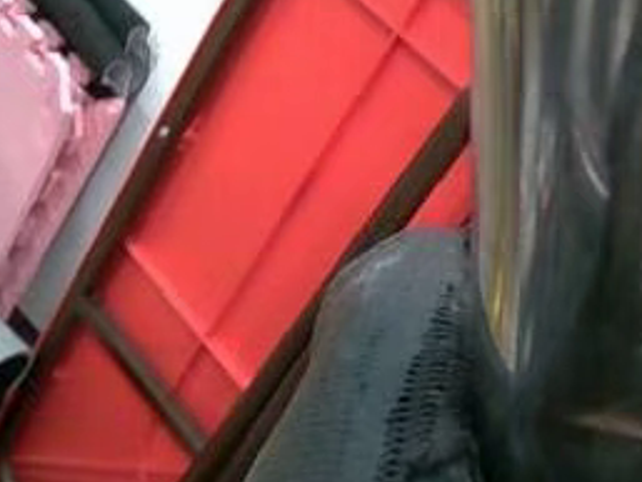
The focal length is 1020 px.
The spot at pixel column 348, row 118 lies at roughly 0.729 metres from the camera.
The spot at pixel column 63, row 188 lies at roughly 0.976 metres from the camera.
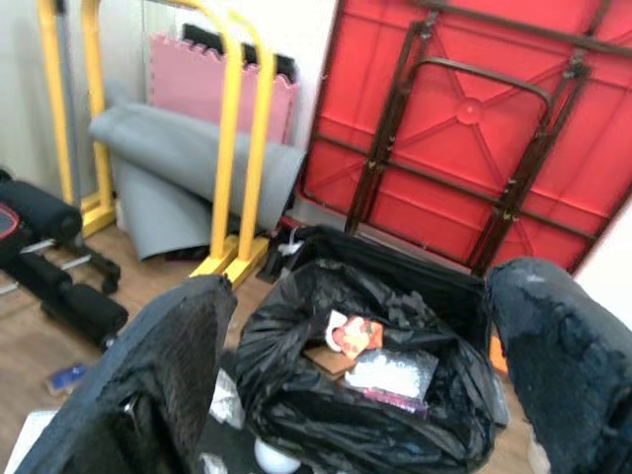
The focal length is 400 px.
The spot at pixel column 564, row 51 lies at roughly 0.926 metres from the camera.
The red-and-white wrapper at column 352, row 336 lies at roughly 0.935 metres from the camera.
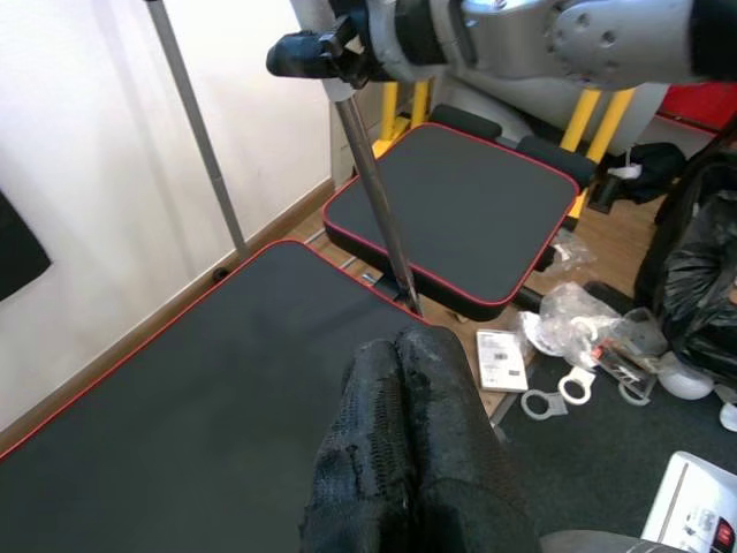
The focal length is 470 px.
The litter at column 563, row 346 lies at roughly 1.024 metres from the camera.
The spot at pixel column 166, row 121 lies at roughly 0.829 metres from the camera.
